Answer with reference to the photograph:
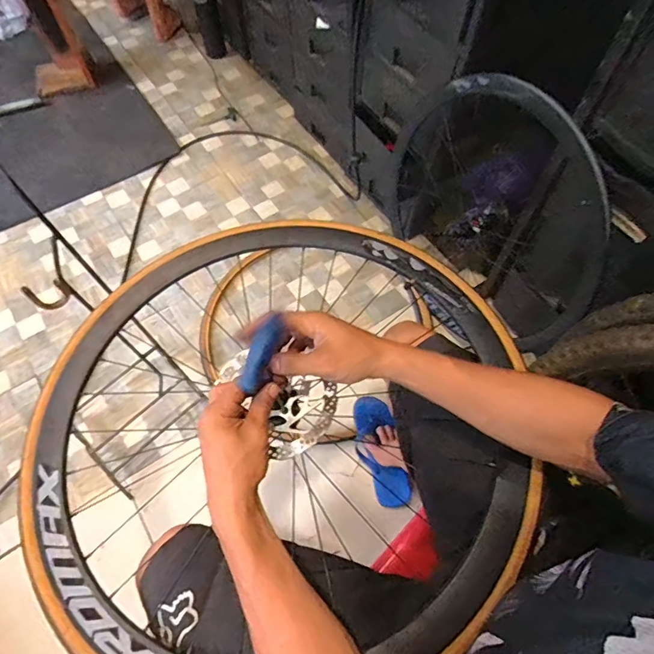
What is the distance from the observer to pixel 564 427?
42.8 centimetres

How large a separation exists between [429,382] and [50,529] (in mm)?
470

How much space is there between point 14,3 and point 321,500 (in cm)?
245.8

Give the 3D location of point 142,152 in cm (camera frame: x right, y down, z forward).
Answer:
(-68.2, -64.2, 164.5)

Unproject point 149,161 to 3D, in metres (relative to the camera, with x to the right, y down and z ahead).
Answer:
(-0.649, -0.605, 1.630)

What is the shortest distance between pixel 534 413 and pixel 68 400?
60.2 cm

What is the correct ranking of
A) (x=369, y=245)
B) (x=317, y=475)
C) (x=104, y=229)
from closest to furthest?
1. (x=369, y=245)
2. (x=317, y=475)
3. (x=104, y=229)

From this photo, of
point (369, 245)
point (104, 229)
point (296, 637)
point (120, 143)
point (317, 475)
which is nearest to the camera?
point (296, 637)

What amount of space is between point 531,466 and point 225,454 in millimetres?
347

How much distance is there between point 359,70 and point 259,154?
49.4cm

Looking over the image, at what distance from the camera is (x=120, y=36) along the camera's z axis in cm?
202.5

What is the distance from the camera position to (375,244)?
71.2 cm

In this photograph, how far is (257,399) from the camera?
0.465 meters

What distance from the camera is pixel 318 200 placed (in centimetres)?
153.5

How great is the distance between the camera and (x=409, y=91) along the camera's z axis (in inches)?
44.60

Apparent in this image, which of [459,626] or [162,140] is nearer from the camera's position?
[459,626]

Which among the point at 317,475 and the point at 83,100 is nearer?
the point at 317,475

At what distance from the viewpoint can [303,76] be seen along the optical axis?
4.980 ft

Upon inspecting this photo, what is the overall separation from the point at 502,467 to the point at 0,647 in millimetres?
1089

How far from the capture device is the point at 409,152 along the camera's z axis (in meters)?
1.200

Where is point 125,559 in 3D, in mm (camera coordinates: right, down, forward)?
(-461, 532, 1018)

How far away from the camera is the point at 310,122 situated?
1.635 m
